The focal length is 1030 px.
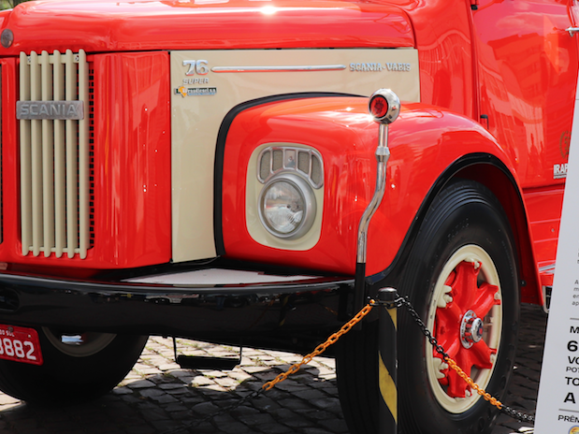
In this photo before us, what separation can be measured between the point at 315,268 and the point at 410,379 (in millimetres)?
591

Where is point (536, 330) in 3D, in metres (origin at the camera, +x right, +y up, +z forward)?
(1.70, -0.78, 7.01)

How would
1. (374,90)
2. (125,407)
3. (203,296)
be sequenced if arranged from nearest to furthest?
1. (203,296)
2. (374,90)
3. (125,407)

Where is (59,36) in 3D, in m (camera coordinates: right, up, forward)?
(-0.83, 0.65, 3.76)

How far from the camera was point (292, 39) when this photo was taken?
4.13 metres

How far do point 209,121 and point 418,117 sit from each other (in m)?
0.81

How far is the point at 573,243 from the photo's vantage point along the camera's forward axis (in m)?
3.50

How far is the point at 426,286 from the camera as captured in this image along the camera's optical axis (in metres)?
3.80

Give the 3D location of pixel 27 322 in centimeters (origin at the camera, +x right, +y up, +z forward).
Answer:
(-94, -38, 378)

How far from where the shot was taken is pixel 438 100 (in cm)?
454

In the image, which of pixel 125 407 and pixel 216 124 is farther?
pixel 125 407

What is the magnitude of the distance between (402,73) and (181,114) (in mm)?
1125

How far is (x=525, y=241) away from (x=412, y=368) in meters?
1.01

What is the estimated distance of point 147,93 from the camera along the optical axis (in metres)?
3.72

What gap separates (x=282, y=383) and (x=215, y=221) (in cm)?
216

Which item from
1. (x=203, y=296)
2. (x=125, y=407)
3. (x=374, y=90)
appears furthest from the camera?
(x=125, y=407)

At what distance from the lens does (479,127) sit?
417cm

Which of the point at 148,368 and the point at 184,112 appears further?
the point at 148,368

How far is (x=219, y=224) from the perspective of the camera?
12.6ft

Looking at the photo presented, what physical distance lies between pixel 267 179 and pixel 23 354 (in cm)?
117

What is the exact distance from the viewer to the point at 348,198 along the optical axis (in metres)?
3.55

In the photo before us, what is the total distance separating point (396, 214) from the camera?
3.65 m

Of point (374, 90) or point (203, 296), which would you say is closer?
point (203, 296)
